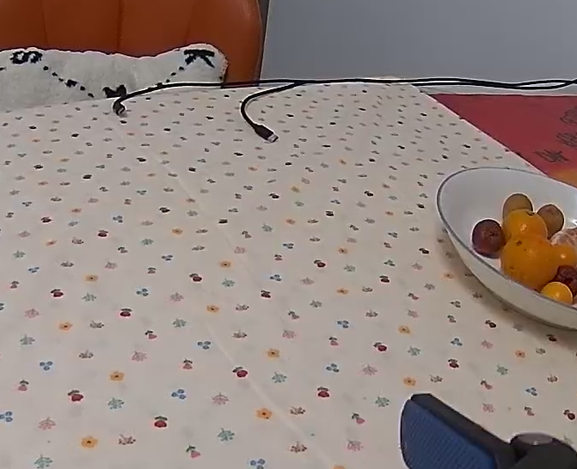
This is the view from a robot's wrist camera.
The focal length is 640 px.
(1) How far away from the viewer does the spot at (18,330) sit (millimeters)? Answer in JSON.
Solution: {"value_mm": 342}
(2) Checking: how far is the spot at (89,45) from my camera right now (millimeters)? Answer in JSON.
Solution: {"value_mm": 1032}
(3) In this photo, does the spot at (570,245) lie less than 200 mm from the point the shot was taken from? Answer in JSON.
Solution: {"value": false}
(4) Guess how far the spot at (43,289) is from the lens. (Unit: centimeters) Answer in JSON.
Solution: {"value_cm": 37.6}
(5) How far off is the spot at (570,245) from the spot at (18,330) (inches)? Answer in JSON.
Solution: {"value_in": 16.3}
